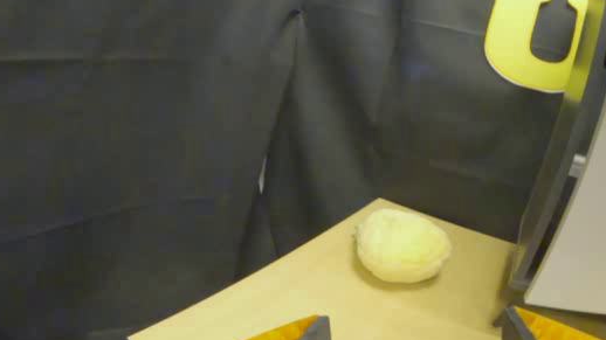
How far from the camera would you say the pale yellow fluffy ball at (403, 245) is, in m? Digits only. 0.658
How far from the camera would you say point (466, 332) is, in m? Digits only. 0.551
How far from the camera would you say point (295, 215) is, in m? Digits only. 1.243
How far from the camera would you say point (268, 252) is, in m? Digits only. 1.312
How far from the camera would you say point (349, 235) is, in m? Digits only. 0.864
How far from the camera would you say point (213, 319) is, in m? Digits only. 0.548
